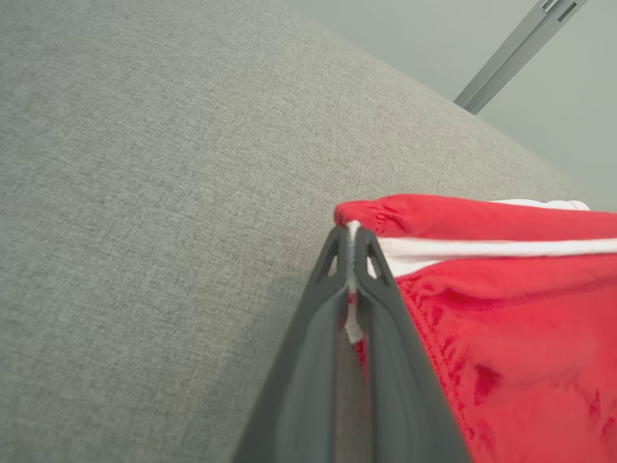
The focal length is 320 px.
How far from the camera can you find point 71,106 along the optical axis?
0.148 metres

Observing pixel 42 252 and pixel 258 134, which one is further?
pixel 258 134

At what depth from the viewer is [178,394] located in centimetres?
11.3

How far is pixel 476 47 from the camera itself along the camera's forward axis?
52.2 centimetres

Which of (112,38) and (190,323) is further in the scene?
(112,38)

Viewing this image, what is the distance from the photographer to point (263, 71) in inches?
8.36

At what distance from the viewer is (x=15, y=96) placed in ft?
0.466

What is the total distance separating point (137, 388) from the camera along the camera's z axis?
110 millimetres

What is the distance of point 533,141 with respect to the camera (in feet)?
2.070

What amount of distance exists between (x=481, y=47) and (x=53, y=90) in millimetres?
625

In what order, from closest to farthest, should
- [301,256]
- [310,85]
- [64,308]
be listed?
1. [64,308]
2. [301,256]
3. [310,85]

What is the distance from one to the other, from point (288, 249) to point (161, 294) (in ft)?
0.180

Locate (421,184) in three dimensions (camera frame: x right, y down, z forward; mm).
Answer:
(79, -33, 213)

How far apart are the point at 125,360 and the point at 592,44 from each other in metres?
0.759

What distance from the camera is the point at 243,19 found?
23.8cm

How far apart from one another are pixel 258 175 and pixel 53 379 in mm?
111

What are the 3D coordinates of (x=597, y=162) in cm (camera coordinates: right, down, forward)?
(64.8, -15.5, 62.7)

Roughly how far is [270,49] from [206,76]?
6.7 centimetres

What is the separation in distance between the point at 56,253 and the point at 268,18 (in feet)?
0.762

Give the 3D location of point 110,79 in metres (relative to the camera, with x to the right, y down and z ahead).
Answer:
(-0.099, -0.076, 0.163)

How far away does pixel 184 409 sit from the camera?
0.367 feet

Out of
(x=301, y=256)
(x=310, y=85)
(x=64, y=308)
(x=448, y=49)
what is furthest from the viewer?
(x=448, y=49)
